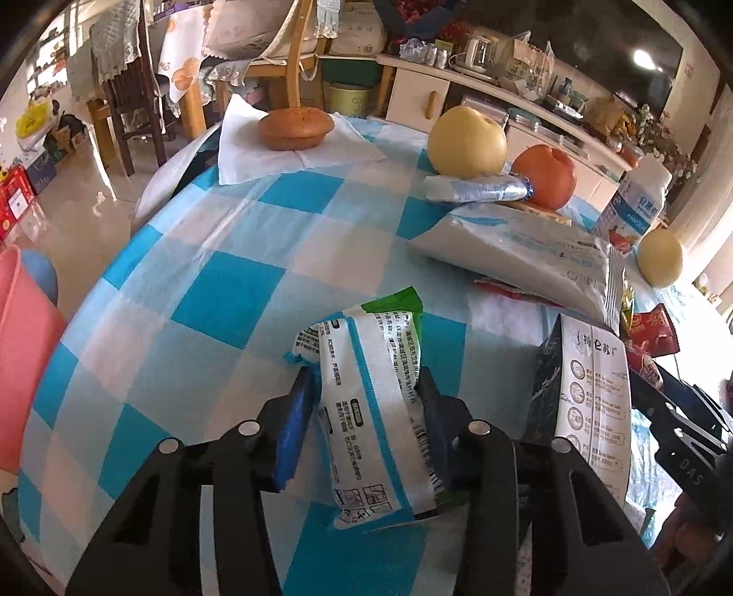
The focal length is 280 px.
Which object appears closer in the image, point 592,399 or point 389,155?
point 592,399

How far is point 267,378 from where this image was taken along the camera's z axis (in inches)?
4.97

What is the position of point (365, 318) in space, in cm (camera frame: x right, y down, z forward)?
(-0.1, 0.7, 12.1)

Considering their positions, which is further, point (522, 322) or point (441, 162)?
point (441, 162)

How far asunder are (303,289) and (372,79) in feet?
4.447

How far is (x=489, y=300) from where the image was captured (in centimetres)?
17.1

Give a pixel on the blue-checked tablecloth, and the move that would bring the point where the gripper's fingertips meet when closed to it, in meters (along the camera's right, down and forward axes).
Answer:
(220, 294), offset (-0.085, -0.040, 0.017)

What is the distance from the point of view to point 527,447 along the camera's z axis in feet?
0.232

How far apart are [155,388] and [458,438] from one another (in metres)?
0.142

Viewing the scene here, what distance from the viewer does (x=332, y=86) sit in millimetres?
1089

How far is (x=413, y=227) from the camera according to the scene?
20.1 cm

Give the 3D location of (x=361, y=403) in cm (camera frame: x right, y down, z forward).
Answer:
(-0.3, 3.8, 10.3)

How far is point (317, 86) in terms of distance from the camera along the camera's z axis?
1.123m

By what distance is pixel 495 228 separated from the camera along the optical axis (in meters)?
0.165

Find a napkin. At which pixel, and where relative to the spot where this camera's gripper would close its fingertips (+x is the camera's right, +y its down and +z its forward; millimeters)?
[252, 158], offset (-113, -176, 101)

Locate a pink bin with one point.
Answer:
(23, 385)

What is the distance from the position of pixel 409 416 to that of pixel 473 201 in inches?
6.33

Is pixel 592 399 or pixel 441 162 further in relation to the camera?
pixel 441 162

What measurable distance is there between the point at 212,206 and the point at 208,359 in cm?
12.9

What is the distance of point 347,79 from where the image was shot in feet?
3.443

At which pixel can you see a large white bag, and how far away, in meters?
(518,252), 0.142 meters
